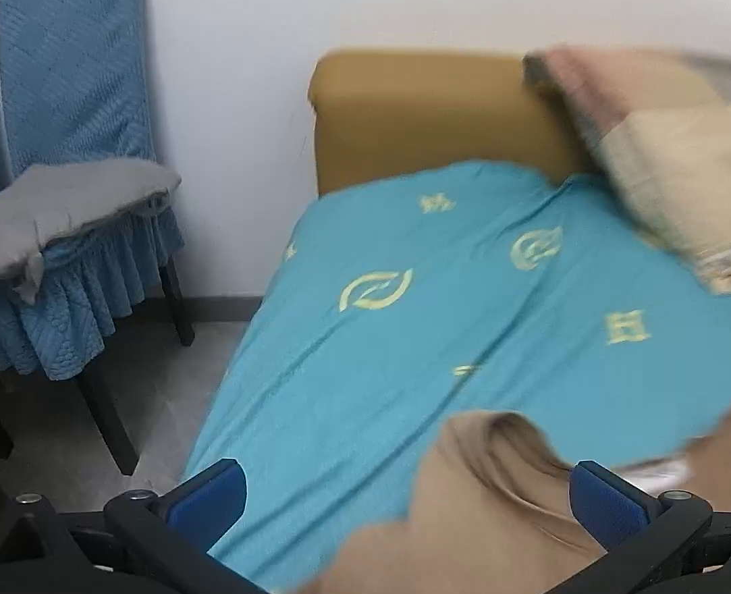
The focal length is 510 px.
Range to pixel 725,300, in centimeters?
~34.2 cm
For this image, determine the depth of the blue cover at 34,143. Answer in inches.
~29.9 in
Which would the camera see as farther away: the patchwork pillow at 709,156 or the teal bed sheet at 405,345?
The patchwork pillow
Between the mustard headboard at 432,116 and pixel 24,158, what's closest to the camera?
The mustard headboard at 432,116
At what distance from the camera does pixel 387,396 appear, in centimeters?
~25.7 cm
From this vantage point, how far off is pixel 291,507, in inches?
~8.0 in
